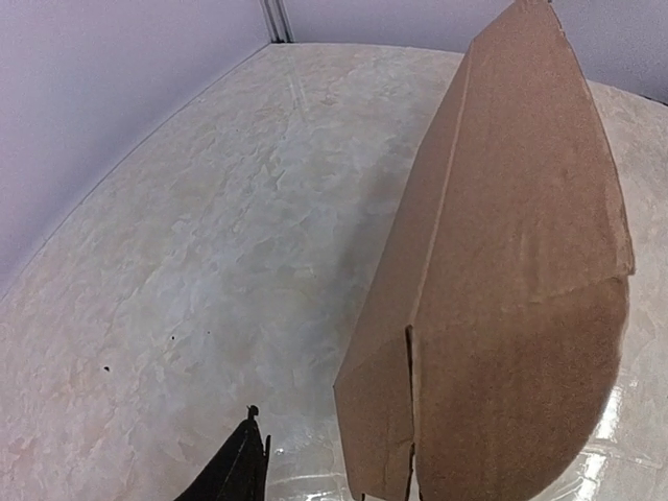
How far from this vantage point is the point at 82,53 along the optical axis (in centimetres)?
35.4

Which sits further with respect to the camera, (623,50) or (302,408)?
(623,50)

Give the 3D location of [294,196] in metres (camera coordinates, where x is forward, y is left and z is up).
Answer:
(0.313, 0.035, 0.047)

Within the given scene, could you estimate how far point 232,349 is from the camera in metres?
0.233

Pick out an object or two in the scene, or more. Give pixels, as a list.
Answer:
- box (511, 261)

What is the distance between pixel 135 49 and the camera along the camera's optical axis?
1.373 feet

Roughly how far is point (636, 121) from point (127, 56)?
2.137 ft

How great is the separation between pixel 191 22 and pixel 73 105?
9.15 inches

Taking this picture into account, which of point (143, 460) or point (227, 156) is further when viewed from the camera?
point (227, 156)

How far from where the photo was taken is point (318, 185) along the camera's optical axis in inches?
12.41

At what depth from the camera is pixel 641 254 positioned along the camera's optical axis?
0.208 meters

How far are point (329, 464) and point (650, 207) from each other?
0.313 meters

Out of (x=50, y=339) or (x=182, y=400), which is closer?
(x=182, y=400)

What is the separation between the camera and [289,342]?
0.229 metres

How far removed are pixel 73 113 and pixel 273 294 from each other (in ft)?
1.278

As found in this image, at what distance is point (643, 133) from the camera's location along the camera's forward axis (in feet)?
0.930

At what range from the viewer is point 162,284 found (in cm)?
28.2

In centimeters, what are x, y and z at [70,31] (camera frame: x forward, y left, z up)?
(32.4, 33.7, 27.9)
